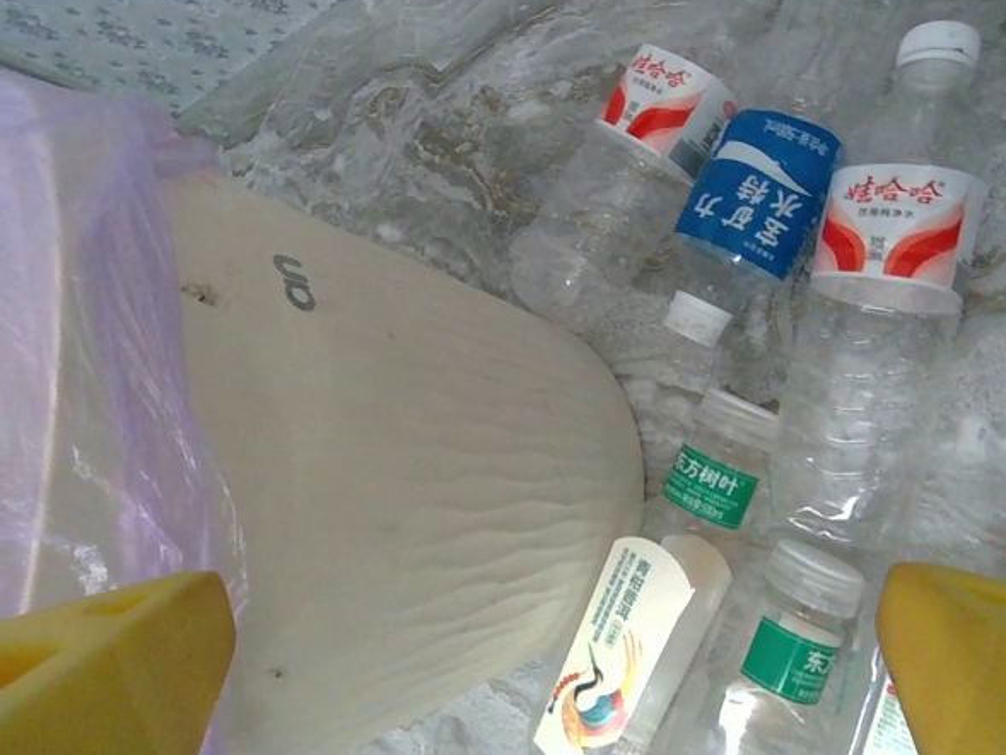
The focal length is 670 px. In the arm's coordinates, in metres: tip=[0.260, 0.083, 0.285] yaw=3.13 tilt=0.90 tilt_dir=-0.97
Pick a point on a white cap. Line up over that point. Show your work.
White cap: at (931, 40)
Going straight down, the gripper lands at: (898, 539)
Error right in the image ≈ 0.052 m
Error up in the image ≈ 0.211 m
Image right, in the arm's axes = (cos(yaw), sin(yaw)) = (cos(3.13), sin(3.13)) = (-1.000, 0.012)
Image up, in the arm's axes = (-sin(yaw), cos(yaw)) = (-0.012, -1.000)
Move = error right * image right + error up * image up = 0.052 * (-1.000, 0.012) + 0.211 * (-0.012, -1.000) = (-0.055, -0.210) m
Target = tip + move = (0.260, 0.083) + (-0.055, -0.210) = (0.205, -0.127) m
Length of the move = sqrt((-0.055)^2 + (-0.210)^2) = 0.217 m
Lined up to begin with (within 0.02 m)? 0.217 >= 0.02, so no
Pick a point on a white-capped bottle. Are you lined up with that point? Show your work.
White-capped bottle: at (608, 210)
Going straight down, the gripper lands at: (898, 539)
Error right in the image ≈ -0.110 m
Error up in the image ≈ 0.175 m
Image right, in the arm's axes = (cos(yaw), sin(yaw)) = (cos(3.13), sin(3.13)) = (-1.000, 0.012)
Image up, in the arm's axes = (-sin(yaw), cos(yaw)) = (-0.012, -1.000)
Move = error right * image right + error up * image up = -0.110 * (-1.000, 0.012) + 0.175 * (-0.012, -1.000) = (0.108, -0.176) m
Target = tip + move = (0.260, 0.083) + (0.108, -0.176) = (0.368, -0.093) m
Length of the move = sqrt(0.108^2 + (-0.176)^2) = 0.206 m
Lined up (within 0.02 m)? 0.206 >= 0.02, so no
